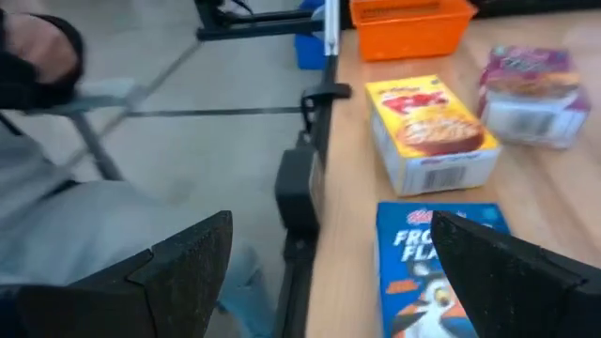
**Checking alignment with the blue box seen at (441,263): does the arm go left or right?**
right

